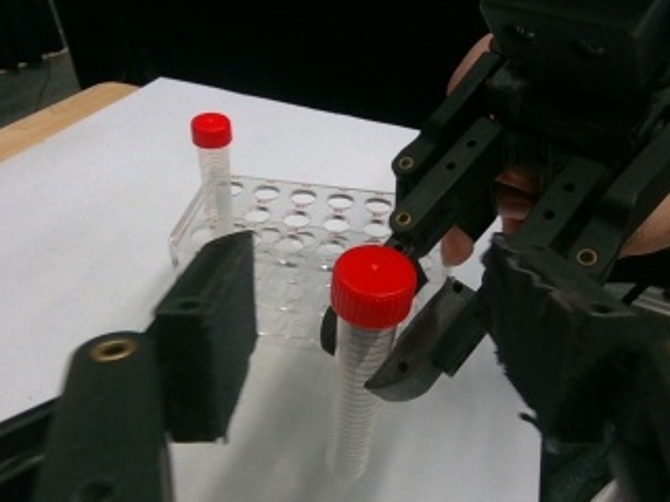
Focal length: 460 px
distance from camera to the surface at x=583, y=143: 14.1 cm
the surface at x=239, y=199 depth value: 28.4 cm
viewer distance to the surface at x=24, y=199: 38.6 cm
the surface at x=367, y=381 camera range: 12.9 cm
